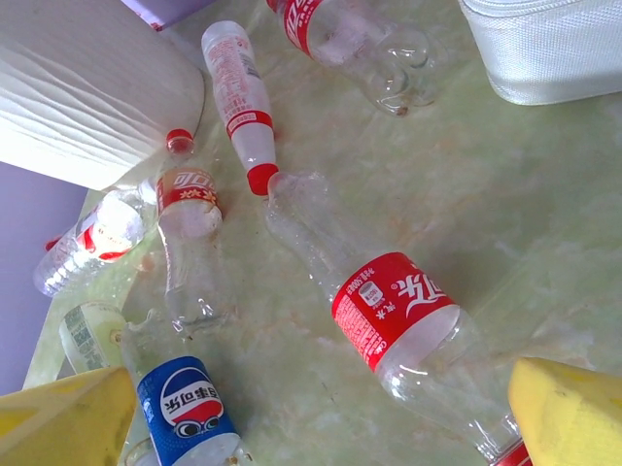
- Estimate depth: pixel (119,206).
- 17.9 inches, roughly.
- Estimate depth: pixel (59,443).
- 2.7 inches, roughly.
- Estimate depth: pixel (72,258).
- 19.0 inches, roughly.
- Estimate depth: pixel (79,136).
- 15.5 inches, roughly.
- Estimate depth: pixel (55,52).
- 13.7 inches, roughly.
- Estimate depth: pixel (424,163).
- 11.2 inches, roughly.
